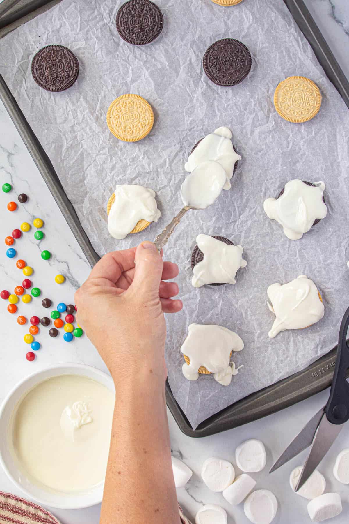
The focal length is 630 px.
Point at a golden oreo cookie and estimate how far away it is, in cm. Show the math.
Position in the image: (130, 118)
Opposite edges: (120, 96), (140, 139)
Span in pixels = √((140 − 120)² + (139 − 96)²) = 47 px
Actual span ≈ 4.4 cm
Distance = focal length × actual span / span in pixels = 630 × 4.4 / 47 = 59.0 cm
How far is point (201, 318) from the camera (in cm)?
59.9
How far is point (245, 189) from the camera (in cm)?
59.7
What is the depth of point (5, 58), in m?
0.593
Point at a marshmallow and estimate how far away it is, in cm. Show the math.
Position in the image: (251, 456)
Opposite edges: (248, 472), (254, 438)
Span in pixels = √((254 − 248)² + (472 − 438)²) = 35 px
Actual span ≈ 3.3 cm
Distance = focal length × actual span / span in pixels = 630 × 3.3 / 35 = 59.4 cm
